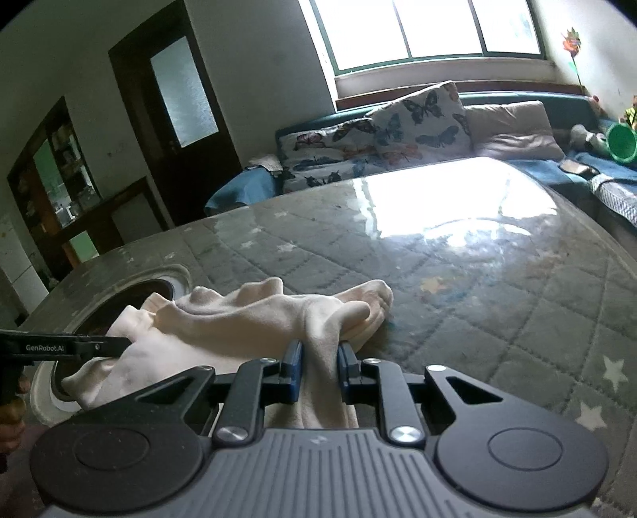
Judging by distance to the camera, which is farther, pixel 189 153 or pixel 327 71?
pixel 189 153

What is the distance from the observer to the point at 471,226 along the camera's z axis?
28.6 cm

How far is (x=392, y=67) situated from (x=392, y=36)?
0.373 meters

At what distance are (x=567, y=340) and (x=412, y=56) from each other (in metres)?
2.744

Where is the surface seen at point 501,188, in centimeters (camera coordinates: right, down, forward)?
(25.4, -12.1, 34.3)

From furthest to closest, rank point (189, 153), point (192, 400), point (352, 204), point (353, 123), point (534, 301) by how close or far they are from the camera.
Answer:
point (189, 153) → point (353, 123) → point (352, 204) → point (534, 301) → point (192, 400)

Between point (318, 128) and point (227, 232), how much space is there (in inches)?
60.60

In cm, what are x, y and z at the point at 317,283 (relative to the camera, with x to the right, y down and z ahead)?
(-0.1, 0.7, 28.3)

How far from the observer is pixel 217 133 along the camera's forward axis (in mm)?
2124

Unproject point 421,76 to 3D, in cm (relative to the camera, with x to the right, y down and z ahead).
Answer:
(83.9, -162.9, 191.7)

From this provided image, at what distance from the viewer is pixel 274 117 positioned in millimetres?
1831

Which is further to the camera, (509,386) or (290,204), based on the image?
(290,204)

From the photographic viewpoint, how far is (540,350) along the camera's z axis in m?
0.146

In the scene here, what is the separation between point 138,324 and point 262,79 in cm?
201.0

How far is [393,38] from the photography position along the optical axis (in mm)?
1901

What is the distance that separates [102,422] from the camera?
4.9 cm

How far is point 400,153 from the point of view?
5.023ft

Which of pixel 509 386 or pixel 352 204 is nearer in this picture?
pixel 509 386

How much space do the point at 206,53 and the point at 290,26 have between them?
2.099 feet

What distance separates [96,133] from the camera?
2.000 metres

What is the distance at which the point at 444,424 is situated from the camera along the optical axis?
6.4 centimetres

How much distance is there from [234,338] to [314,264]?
5.69 inches

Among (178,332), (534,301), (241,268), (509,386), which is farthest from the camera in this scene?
(241,268)
